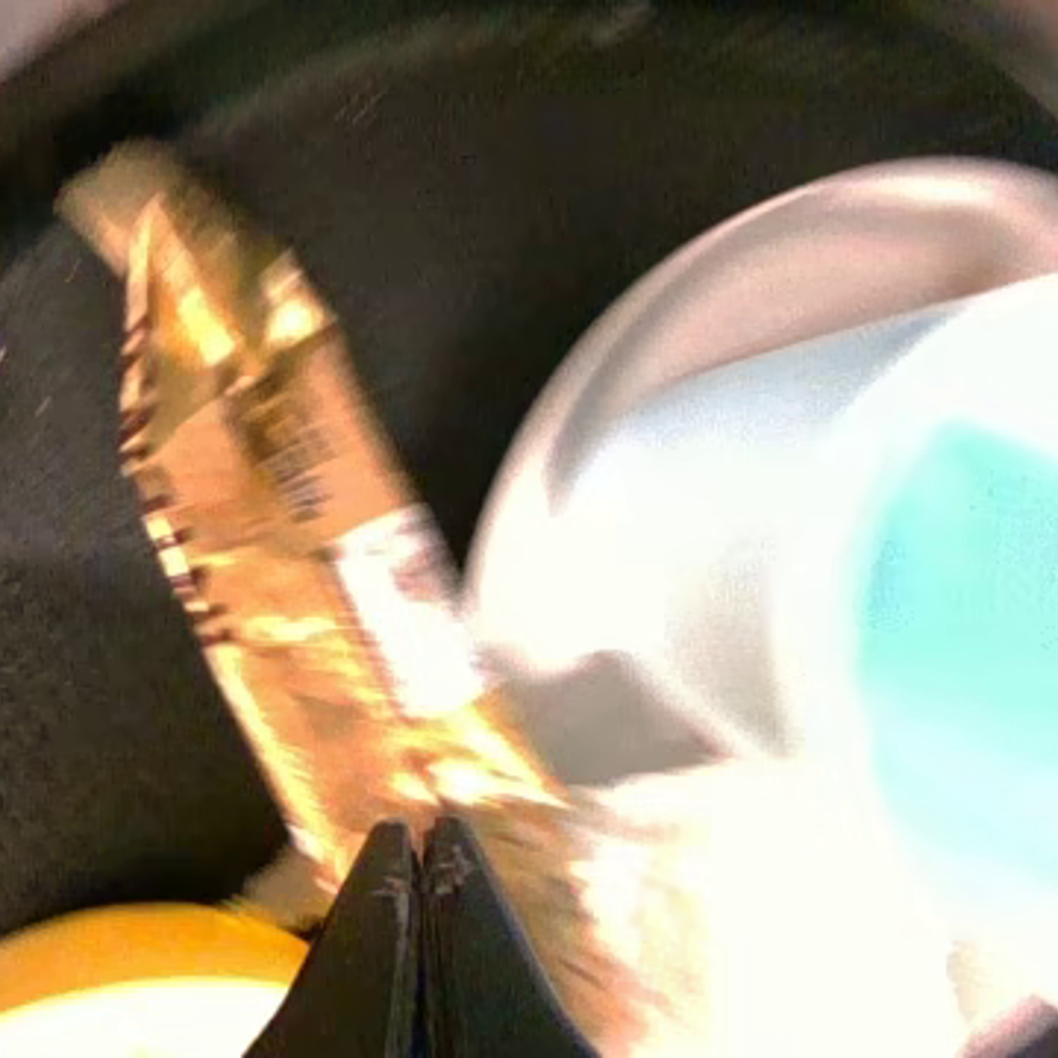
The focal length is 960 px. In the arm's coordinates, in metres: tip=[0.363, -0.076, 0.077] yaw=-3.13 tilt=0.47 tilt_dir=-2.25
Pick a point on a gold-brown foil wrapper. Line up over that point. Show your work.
Gold-brown foil wrapper: pixel (295, 539)
Where the gripper would land: (321, 724)
Offset right in the image ≈ -0.003 m
Offset up in the image ≈ 0.027 m
Image right, in the arm's axes = (cos(yaw), sin(yaw)) = (cos(-3.13), sin(-3.13)) = (-1.000, -0.012)
Image up, in the arm's axes = (-sin(yaw), cos(yaw)) = (0.012, -1.000)
Move = offset right × image right + offset up × image up = -0.003 × (-1.000, -0.012) + 0.027 × (0.012, -1.000) = (0.003, -0.027) m
Goal = tip + move = (0.363, -0.076) + (0.003, -0.027) = (0.366, -0.103) m
Length of the move = √(0.003² + (-0.027)²) = 0.027 m
Lined up before the move (within 0.02 m)? 0.027 ≥ 0.02, so no
